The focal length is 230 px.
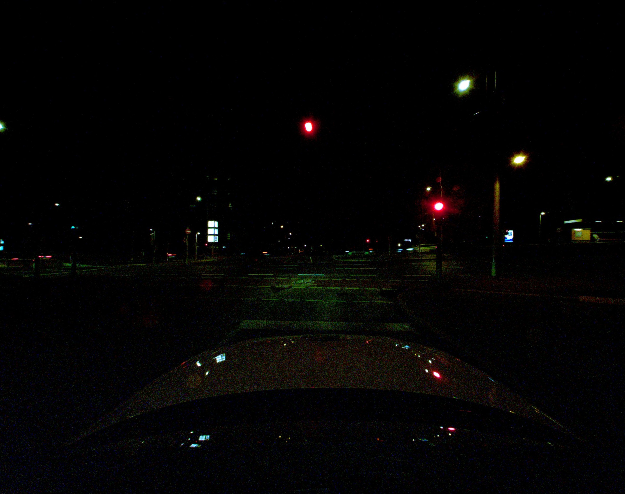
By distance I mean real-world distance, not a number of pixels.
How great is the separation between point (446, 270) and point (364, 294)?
32.3 feet

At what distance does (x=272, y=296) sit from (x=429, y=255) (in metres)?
25.9

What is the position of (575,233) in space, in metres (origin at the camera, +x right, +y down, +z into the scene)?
(35.75, -1.76, 31.16)

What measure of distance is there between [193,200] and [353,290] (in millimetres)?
62803

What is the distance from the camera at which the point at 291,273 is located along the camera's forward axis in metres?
14.0

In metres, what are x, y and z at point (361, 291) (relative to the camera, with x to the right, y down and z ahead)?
(1.76, 1.56, 8.37)

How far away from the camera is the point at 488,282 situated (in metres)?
9.14

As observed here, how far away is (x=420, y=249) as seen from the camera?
35.2 metres

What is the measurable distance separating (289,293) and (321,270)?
26.4ft

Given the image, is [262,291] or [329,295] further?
[262,291]

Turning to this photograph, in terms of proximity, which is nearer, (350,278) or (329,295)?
(329,295)

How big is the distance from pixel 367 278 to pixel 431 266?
853 cm

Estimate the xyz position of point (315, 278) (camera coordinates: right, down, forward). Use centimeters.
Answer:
(16, 157, 1185)

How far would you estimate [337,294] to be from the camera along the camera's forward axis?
7830 mm

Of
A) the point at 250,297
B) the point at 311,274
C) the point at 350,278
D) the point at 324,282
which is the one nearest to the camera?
the point at 250,297

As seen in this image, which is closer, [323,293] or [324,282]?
[323,293]

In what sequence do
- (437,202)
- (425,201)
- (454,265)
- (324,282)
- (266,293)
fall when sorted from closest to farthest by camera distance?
(266,293)
(437,202)
(324,282)
(454,265)
(425,201)

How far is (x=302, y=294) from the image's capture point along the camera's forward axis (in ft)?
26.1

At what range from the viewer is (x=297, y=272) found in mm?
14981

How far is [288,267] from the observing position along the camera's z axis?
17791 millimetres

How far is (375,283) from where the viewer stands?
1013 cm

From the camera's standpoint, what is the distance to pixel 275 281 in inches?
428

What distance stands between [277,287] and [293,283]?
3.59ft
